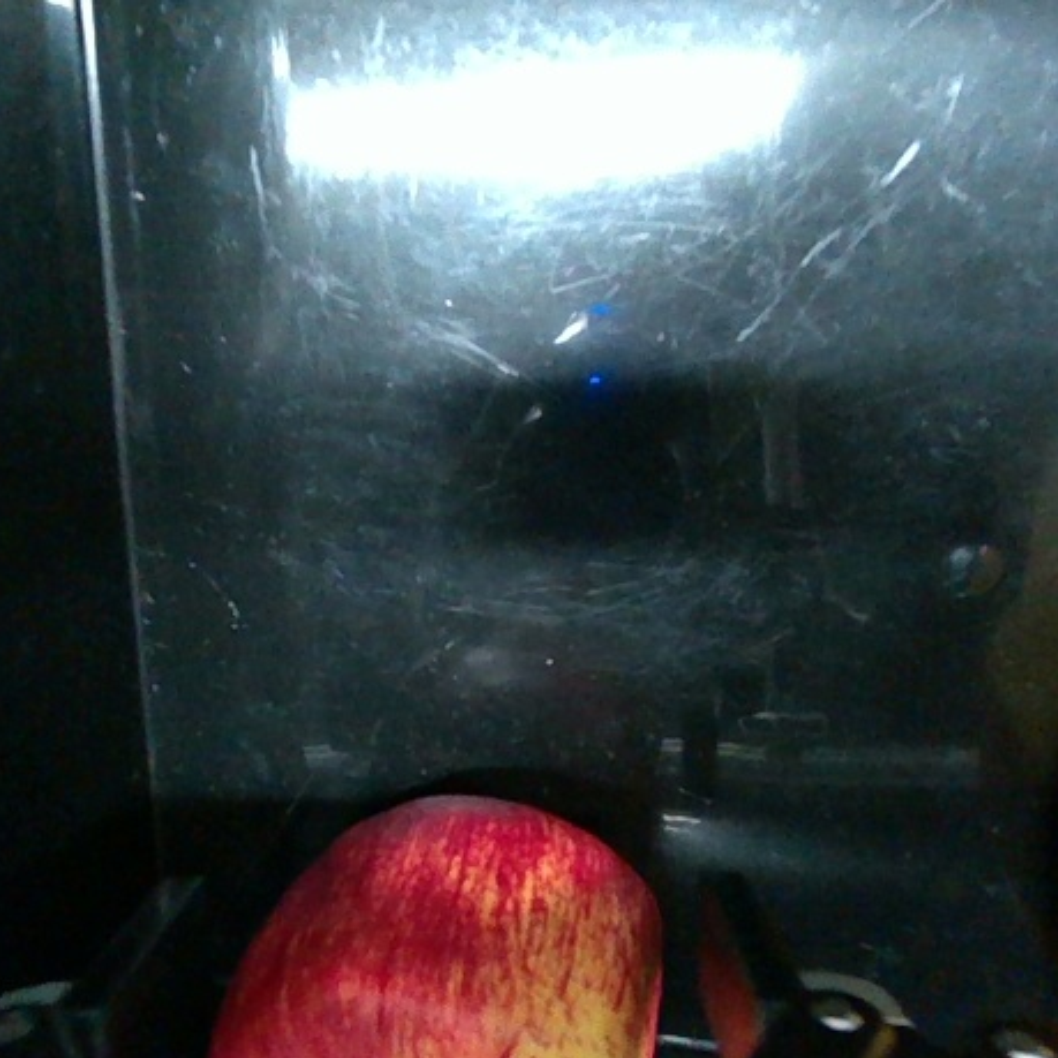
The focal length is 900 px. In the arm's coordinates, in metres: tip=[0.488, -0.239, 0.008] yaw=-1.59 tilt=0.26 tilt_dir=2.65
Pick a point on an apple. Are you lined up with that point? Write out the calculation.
Apple: at (443, 950)
Going straight down, the gripper lands at: (470, 855)
Gap right in the picture ≈ 0.004 m
Gap up in the picture ≈ 0.016 m (as if seen from straight overhead; perspective puts the point's pixel below the landing spot)
Picture right, in the arm's axes = (cos(yaw), sin(yaw)) = (cos(-1.59), sin(-1.59)) = (-0.019, -1.000)
Picture up, in the arm's axes = (-sin(yaw), cos(yaw)) = (1.000, -0.019)
Move = gap right * picture right + gap up * picture up = 0.004 * (-0.019, -1.000) + 0.016 * (1.000, -0.019) = (0.016, -0.004) m
Target = tip + move = (0.488, -0.239) + (0.016, -0.004) = (0.504, -0.243) m
Length of the move = sqrt(0.016^2 + (-0.004)^2) = 0.016 m
Lined up (within 0.02 m)? 0.016 < 0.02, so yes
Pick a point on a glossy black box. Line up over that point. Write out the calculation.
Glossy black box: at (531, 462)
Going straight down, the gripper lands at: (470, 855)
Gap right in the picture ≈ 0.012 m
Gap up in the picture ≈ 0.079 m
Picture right, in the arm's axes = (cos(yaw), sin(yaw)) = (cos(-1.59), sin(-1.59)) = (-0.019, -1.000)
Picture up, in the arm's axes = (-sin(yaw), cos(yaw)) = (1.000, -0.019)
Move = gap right * picture right + gap up * picture up = 0.012 * (-0.019, -1.000) + 0.079 * (1.000, -0.019) = (0.079, -0.014) m
Target = tip + move = (0.488, -0.239) + (0.079, -0.014) = (0.567, -0.253) m
Length of the move = sqrt(0.079^2 + (-0.014)^2) = 0.080 m
Already lined up (within 0.02 m)? 0.080 >= 0.02, so no
